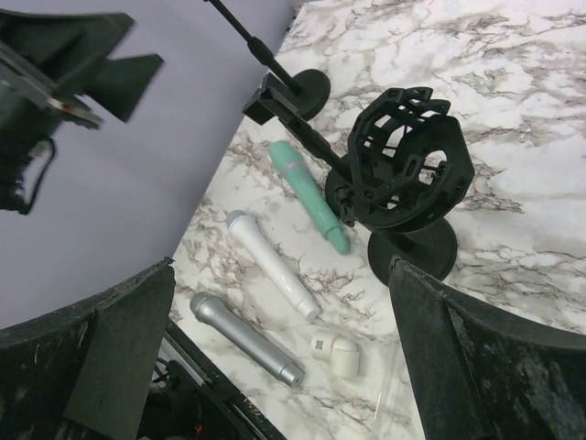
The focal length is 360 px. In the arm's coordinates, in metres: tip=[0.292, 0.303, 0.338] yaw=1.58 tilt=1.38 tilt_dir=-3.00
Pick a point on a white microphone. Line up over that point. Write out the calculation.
White microphone: pixel (243, 228)
Going straight down, the gripper lands at: (459, 350)
Gap right in the image ~ -0.279 m
Gap up in the image ~ 0.205 m
Image right, in the arm's axes = (cos(yaw), sin(yaw)) = (cos(1.58), sin(1.58)) = (-0.009, 1.000)
Image up, in the arm's axes = (-sin(yaw), cos(yaw)) = (-1.000, -0.009)
Move = gap right * image right + gap up * image up = -0.279 * (-0.009, 1.000) + 0.205 * (-1.000, -0.009) = (-0.202, -0.281) m
New position = tip + move = (0.292, 0.303) + (-0.202, -0.281) = (0.090, 0.022) m
Length of the move = sqrt((-0.202)**2 + (-0.281)**2) = 0.346 m
Already lined up (within 0.02 m)? 0.346 >= 0.02, so no
